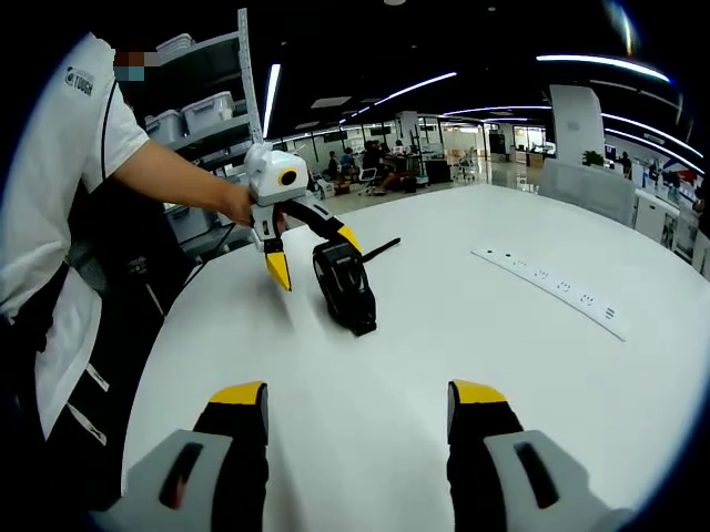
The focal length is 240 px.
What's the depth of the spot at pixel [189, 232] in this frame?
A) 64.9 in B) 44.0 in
B
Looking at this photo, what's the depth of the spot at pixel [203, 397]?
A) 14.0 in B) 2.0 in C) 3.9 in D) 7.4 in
D
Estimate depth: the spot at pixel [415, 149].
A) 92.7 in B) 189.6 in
B
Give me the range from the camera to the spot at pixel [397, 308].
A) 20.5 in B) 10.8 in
B
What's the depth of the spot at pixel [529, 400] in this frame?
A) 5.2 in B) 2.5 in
A
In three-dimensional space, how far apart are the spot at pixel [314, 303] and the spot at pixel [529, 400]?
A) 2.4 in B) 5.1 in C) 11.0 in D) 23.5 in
C
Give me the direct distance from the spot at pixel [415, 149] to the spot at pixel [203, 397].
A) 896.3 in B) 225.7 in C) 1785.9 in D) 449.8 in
B
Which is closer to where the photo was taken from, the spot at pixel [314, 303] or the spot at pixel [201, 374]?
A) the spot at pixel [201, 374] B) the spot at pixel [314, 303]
A
